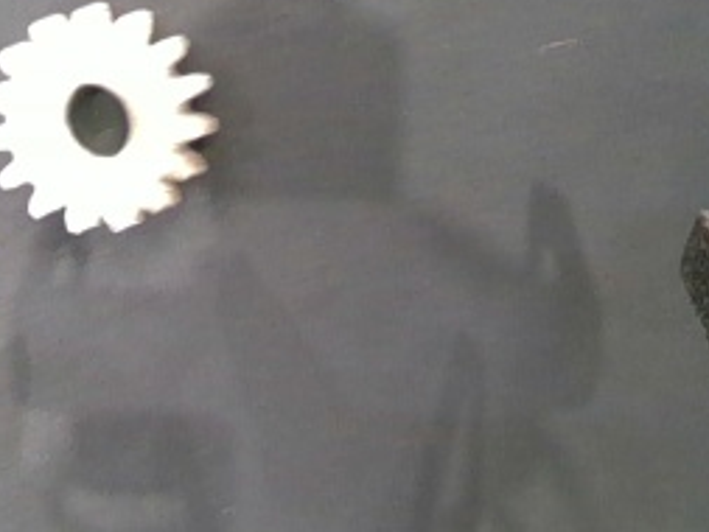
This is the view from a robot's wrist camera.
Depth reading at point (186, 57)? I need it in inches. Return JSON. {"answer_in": 7.5}
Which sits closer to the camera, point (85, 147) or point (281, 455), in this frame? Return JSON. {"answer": "point (85, 147)"}
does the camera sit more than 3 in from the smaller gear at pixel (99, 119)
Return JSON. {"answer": true}
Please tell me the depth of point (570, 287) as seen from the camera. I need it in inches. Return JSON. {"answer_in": 8.3}
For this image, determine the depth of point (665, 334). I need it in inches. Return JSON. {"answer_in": 8.5}
